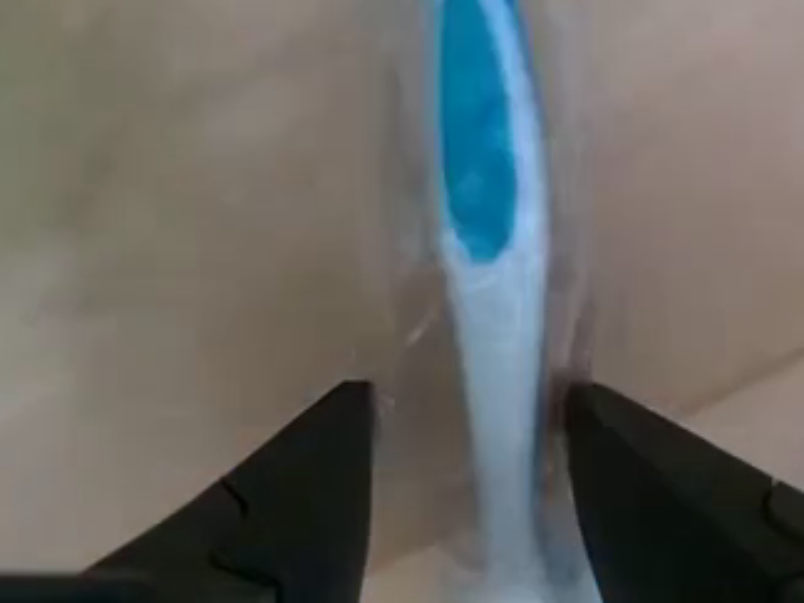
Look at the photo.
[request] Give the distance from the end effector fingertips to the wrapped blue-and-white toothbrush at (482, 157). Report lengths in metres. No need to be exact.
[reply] Right now, the wrapped blue-and-white toothbrush at (482, 157) is 0.04 metres from the gripper tips.
